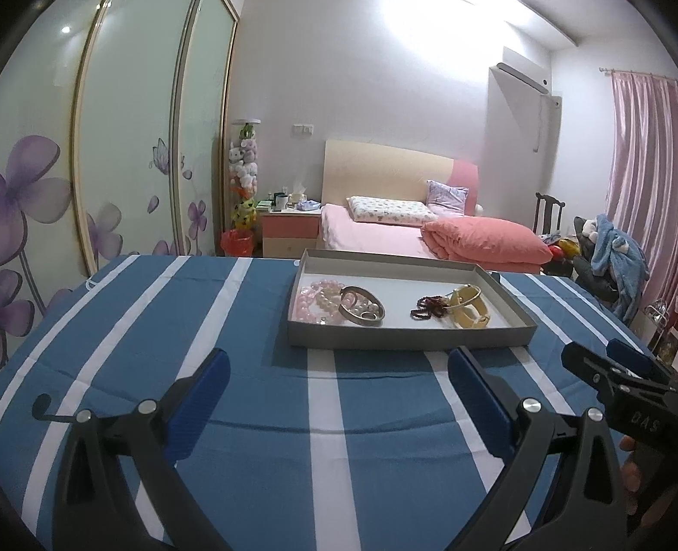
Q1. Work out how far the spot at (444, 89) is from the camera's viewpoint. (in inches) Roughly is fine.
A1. Somewhere near 74 inches.

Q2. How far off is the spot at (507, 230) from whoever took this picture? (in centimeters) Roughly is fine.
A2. 126 centimeters, roughly.

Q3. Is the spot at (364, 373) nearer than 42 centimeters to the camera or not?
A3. yes

